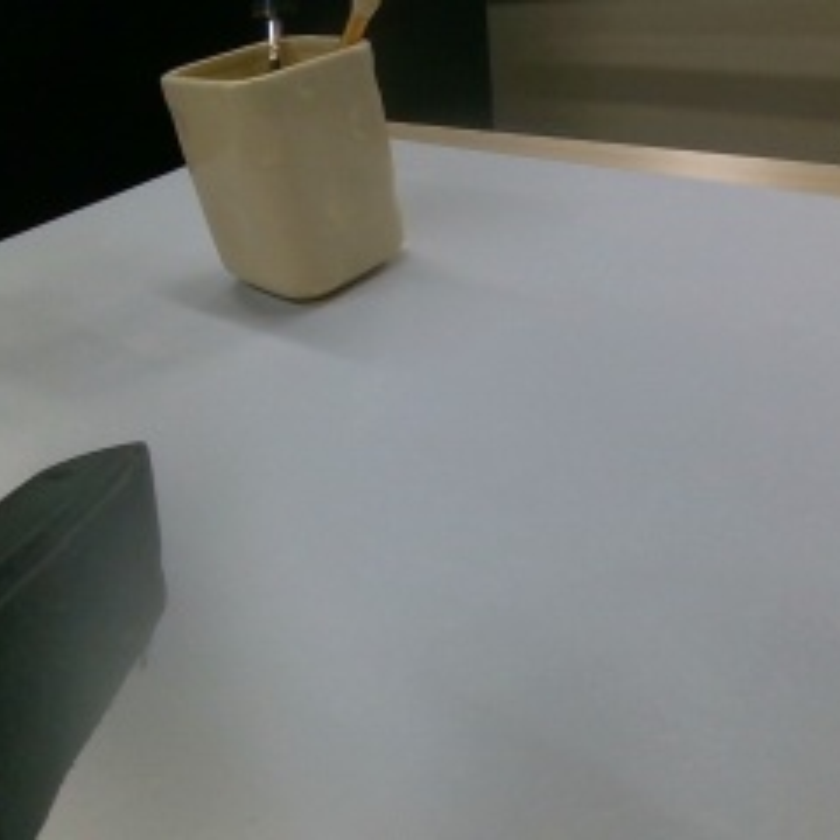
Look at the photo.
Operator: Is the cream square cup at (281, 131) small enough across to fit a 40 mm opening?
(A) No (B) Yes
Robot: A
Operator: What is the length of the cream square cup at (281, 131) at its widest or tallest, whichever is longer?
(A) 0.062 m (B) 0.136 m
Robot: B
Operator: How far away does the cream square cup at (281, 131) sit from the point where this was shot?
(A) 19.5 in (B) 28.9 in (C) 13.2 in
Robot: C
